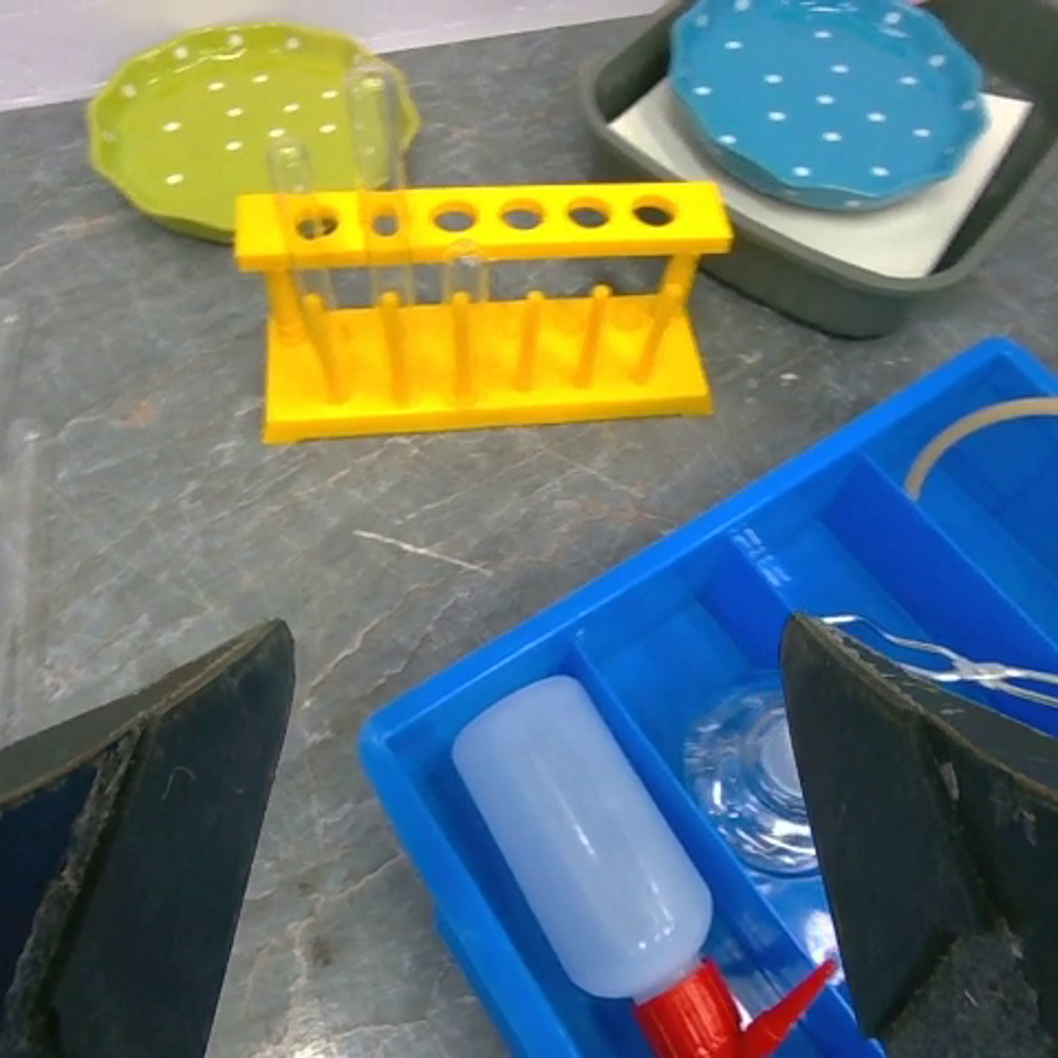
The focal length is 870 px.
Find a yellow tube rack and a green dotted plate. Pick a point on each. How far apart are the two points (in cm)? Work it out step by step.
Yellow tube rack: at (389, 364), depth ≈ 41.7 cm
Green dotted plate: at (188, 120), depth ≈ 53.8 cm
Offset in the image plane ≈ 23.3 cm
Depth offset = 53.8 − 41.7 = 12.1 cm
Straight-line distance = √(offset in the image plane² + depth offset²) = √(23.3² + 12.1²) = 26.3 cm
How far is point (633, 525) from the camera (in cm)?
43.4
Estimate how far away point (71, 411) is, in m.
0.439
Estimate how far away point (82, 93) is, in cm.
55.8
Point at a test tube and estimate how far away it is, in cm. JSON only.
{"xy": [373, 89], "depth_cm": 56.8}
